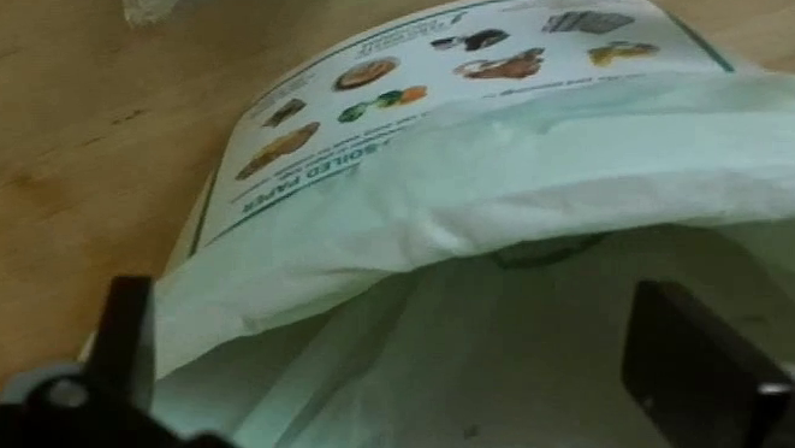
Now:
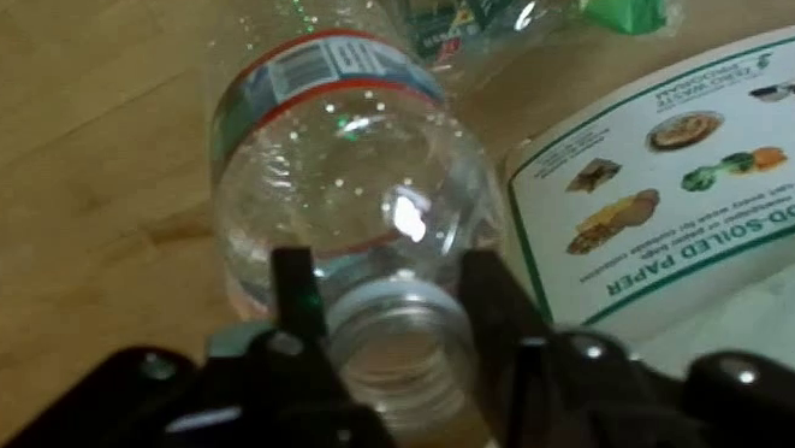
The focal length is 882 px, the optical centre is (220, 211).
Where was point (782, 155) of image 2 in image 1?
[423, 92]
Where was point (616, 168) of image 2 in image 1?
[302, 105]
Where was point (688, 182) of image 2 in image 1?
[344, 115]
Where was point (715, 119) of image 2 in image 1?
[392, 64]
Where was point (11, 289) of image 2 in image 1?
out of view
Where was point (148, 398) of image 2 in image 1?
on the gripper
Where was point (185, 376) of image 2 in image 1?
on the gripper
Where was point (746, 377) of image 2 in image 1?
on the gripper
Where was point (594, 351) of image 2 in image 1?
on the gripper
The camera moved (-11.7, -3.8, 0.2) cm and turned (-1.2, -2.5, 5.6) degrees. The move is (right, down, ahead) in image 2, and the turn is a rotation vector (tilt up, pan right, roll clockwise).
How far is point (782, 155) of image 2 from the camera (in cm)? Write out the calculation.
In image 1: (423, 92)
Lens distortion: small
Without the rotation = (423, 92) rotated by (1.2, 2.5, -5.6) degrees = (451, 50)
Disparity in x = 451 - 782 = -331 px
Pixels from centre = 451 - 220 = 231 px
Depth = (focal length * move right - pixels from centre * move ahead) / disparity = (882 * (-11.7) - 231 * 0.2) / (-331) = (-10319.4 - 46.2) / (-331) = -10365.6 / (-331) = 31.3 cm
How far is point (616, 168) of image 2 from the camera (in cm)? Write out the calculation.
In image 1: (302, 105)
Lens distortion: small
Without the rotation = (302, 105) rotated by (1.2, 2.5, -5.6) degrees = (329, 76)
Disparity in x = 329 - 616 = -287 px
Pixels from centre = 329 - 220 = 109 px
Depth = (focal length * move right - pixels from centre * move ahead) / disparity = (882 * (-11.7) - 109 * 0.2) / (-287) = (-10319.4 - 21.8) / (-287) = -10341.2 / (-287) = 36.0 cm
